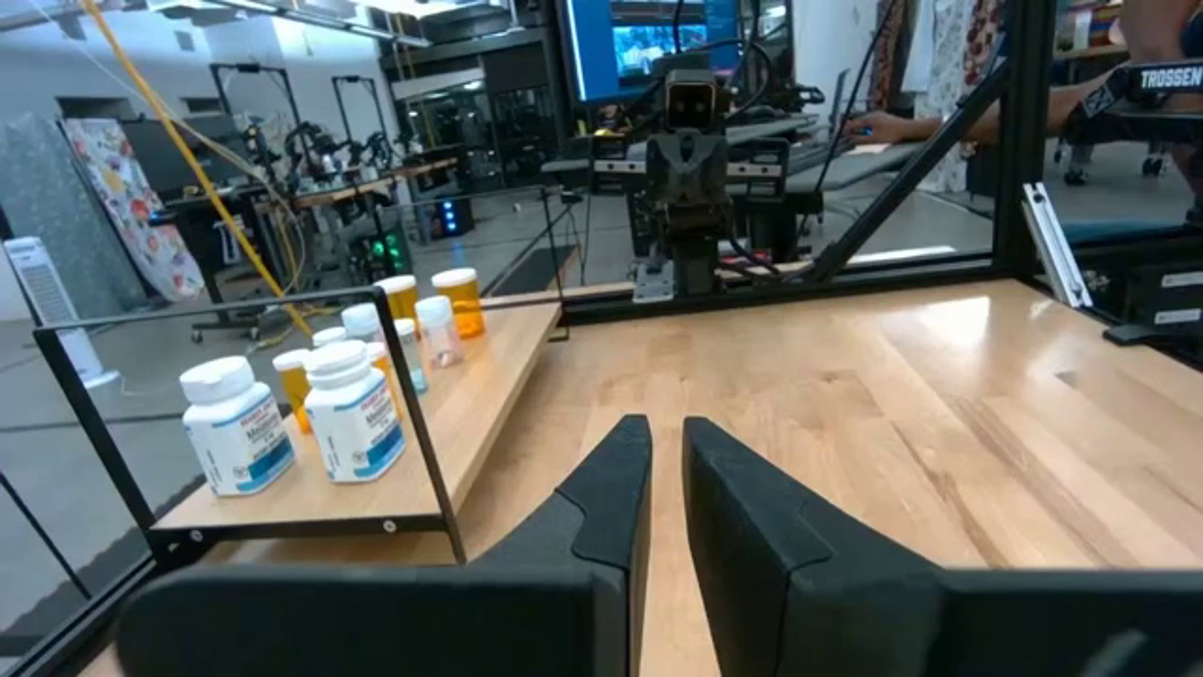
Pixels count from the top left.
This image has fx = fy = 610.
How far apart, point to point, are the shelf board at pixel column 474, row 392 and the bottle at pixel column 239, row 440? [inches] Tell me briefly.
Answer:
Around 6.9 in, point to point.
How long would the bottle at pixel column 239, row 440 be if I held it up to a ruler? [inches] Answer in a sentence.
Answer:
That's around 3.5 in.
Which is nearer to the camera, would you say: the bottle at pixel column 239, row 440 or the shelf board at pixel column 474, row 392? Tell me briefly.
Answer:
Should be the bottle.
